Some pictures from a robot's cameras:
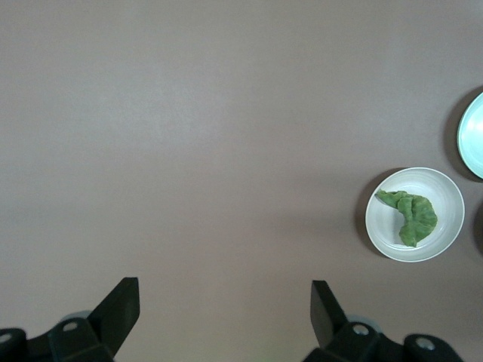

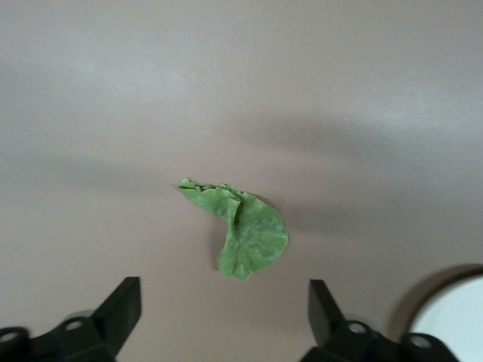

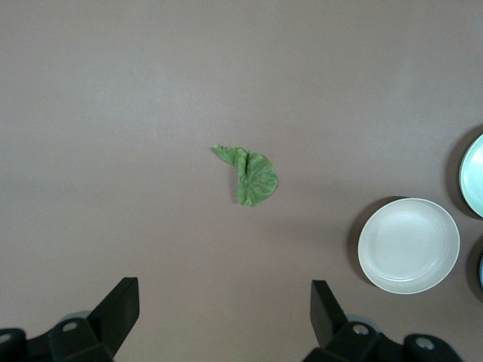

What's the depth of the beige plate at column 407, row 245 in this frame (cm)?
59.1

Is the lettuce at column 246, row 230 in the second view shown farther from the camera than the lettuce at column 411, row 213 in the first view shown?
No

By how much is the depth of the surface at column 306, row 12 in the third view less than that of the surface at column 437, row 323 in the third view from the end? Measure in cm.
11.1

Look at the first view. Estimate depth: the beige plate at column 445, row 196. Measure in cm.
59.4

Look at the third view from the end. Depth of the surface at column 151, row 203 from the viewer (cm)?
62.4

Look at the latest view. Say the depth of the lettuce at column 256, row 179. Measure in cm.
58.1

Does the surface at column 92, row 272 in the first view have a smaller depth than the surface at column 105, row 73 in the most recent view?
No

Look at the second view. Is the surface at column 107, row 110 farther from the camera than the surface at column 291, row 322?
No

